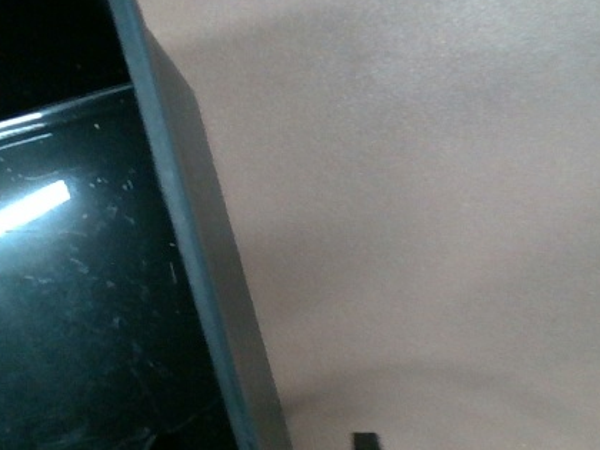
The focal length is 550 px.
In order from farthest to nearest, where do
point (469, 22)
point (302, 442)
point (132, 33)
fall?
point (302, 442) > point (469, 22) > point (132, 33)

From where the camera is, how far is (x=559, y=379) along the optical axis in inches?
8.08

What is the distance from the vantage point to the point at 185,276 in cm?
19.6

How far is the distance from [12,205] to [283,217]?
3.74 inches

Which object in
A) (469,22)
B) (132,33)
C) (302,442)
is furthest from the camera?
(302,442)

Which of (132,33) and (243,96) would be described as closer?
(132,33)

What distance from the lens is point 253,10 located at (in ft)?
0.62

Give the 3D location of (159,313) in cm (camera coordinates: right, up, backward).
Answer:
(-5.1, -3.2, -19.8)

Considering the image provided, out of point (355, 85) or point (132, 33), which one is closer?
point (132, 33)

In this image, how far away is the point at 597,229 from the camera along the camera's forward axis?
7.79 inches

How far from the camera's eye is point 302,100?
0.19 meters

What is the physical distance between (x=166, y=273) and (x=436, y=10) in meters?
0.13

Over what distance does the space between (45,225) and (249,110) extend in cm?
8.2

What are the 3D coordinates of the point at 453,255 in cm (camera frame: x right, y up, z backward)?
(5.5, -1.1, -20.0)

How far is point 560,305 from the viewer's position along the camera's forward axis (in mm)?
202

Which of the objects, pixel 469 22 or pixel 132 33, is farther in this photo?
pixel 469 22

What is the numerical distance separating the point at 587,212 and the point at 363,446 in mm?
119

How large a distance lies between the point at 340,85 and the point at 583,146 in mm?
88

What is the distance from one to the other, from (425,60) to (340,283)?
3.25 inches

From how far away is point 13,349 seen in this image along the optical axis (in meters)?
0.20

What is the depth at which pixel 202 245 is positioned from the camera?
3.69 inches

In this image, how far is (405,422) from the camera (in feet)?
0.68

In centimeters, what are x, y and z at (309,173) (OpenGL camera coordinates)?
(0.3, 1.8, -19.6)
